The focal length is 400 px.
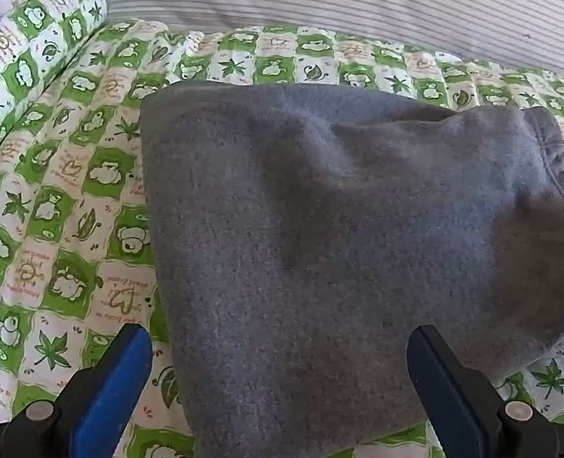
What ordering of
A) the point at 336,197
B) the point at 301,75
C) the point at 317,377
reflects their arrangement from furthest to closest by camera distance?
the point at 301,75
the point at 336,197
the point at 317,377

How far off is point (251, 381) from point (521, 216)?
18.3cm

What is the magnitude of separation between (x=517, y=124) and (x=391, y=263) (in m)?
0.153

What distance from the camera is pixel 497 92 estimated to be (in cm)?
35.3

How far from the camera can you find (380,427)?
0.493 feet

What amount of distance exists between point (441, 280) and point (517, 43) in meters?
0.438

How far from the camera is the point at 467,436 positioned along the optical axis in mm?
72

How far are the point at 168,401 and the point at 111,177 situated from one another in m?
0.166

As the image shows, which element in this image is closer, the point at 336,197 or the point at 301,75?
the point at 336,197

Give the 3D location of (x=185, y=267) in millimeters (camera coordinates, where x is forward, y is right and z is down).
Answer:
(183, -45, 18)

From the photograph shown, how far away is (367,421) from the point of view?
15.0 centimetres

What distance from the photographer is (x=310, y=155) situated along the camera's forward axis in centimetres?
22.4

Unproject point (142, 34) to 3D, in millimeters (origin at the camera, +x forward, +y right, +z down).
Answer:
(363, -145, -202)

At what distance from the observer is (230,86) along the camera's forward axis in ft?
0.843

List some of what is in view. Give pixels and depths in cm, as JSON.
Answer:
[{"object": "bedsheet", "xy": [37, 238], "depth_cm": 23.8}, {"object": "folded pants", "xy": [336, 251], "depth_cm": 19.7}]

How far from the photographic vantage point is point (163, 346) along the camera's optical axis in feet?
0.681

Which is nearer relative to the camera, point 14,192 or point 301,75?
point 14,192

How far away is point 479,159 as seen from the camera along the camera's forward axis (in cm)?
22.8
